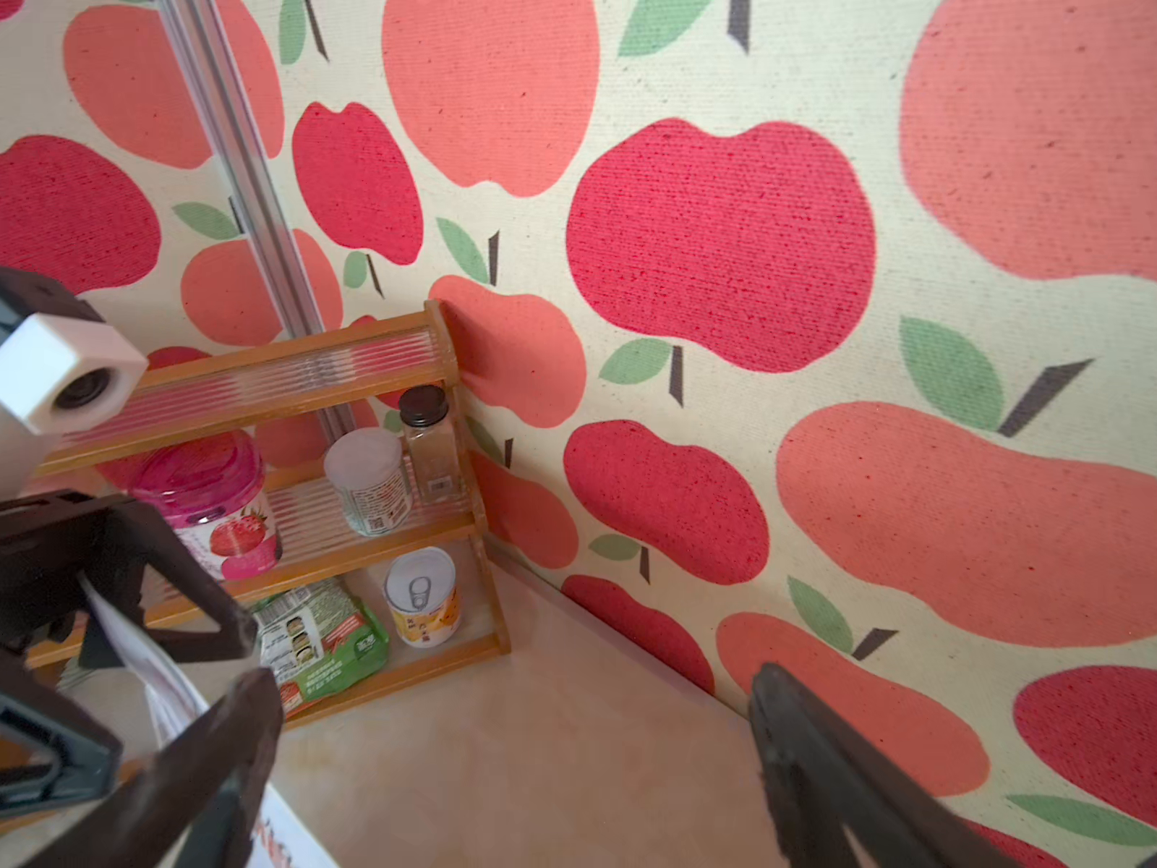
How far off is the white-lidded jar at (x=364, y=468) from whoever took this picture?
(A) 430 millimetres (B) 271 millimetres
(A) 430 millimetres

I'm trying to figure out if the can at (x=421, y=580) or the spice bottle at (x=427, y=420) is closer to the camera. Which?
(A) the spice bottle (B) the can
(A) the spice bottle

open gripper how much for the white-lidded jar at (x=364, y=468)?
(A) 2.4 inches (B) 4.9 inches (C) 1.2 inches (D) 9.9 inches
(A) 2.4 inches

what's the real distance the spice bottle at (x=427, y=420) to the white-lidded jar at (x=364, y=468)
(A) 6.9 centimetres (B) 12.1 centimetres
(A) 6.9 centimetres

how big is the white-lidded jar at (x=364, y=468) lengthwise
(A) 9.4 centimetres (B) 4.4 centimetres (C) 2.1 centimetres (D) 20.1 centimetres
(A) 9.4 centimetres

